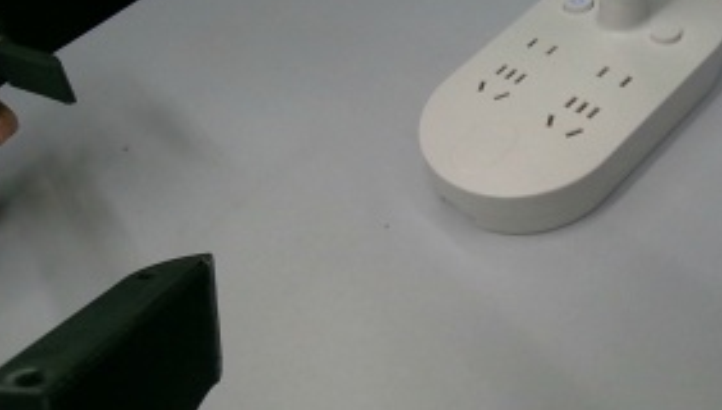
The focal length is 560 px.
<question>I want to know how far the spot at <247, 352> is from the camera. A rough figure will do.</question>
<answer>The estimated depth of the spot at <247, 352> from the camera is 27 cm.</answer>
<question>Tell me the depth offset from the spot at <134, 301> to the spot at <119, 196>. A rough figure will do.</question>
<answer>The depth gap between the spot at <134, 301> and the farther spot at <119, 196> is 30 cm.</answer>
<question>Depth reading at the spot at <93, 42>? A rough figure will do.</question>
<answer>The range from the camera to the spot at <93, 42> is 52 cm.</answer>
